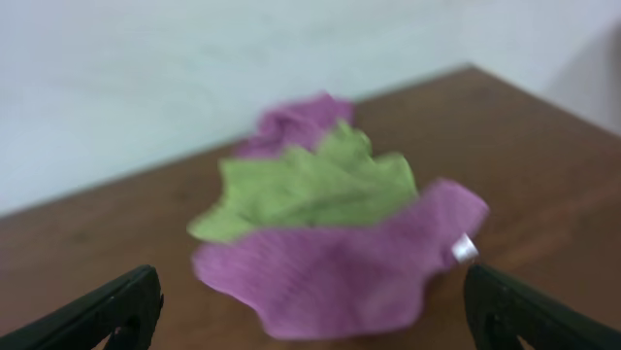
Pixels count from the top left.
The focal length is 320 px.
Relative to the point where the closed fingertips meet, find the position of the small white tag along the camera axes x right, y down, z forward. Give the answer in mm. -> 152, 38, 208
